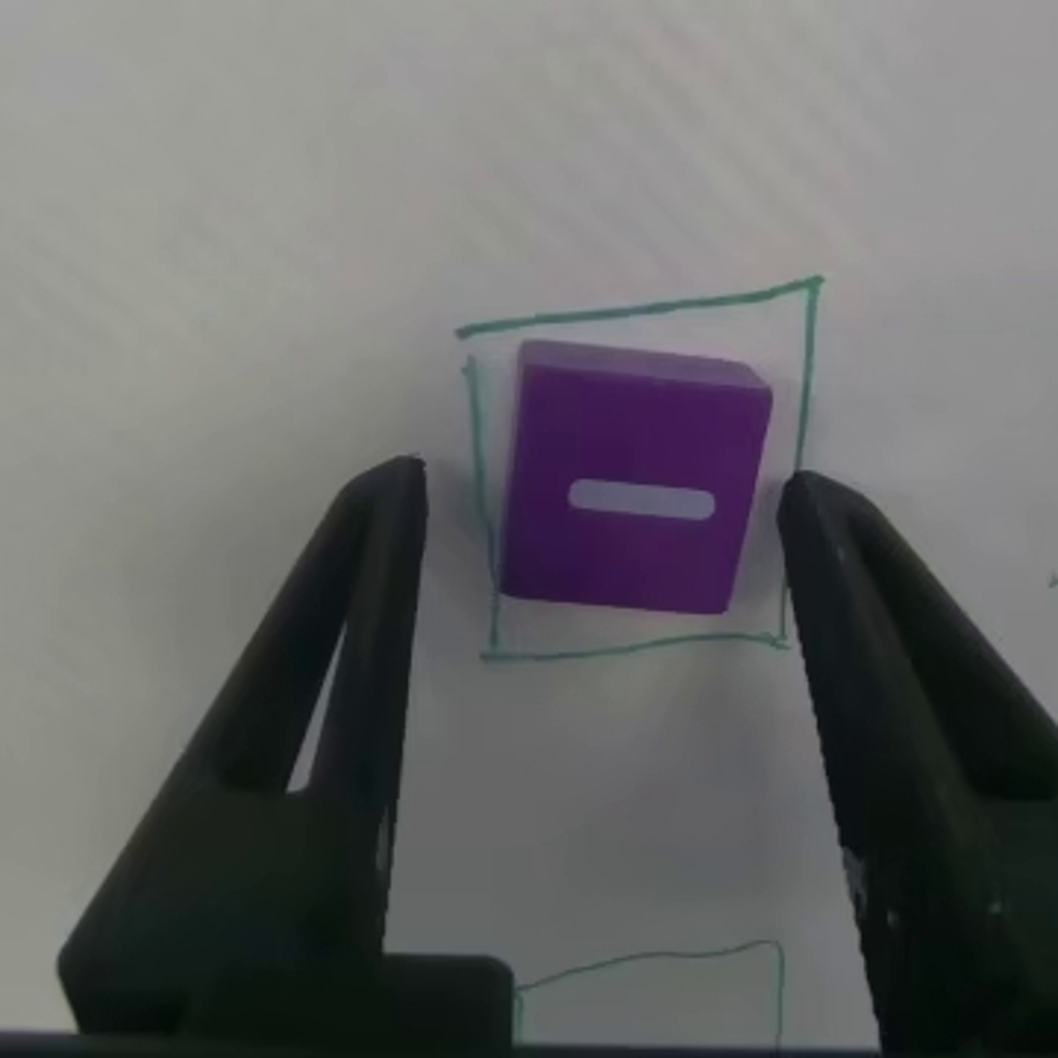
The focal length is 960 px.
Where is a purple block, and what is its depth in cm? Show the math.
Position in the image: (636, 415)
Edge pixels: (623, 608), (648, 353)
Size in pixels = √((648 − 623)² + (608 − 353)²) = 256 px
True size ≈ 3.2 cm
Distance = focal length × true size / size in pixels = 960 × 3.2 / 256 = 12.0 cm
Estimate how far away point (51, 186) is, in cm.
11.3
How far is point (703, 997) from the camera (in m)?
0.170
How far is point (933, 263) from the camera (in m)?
0.122
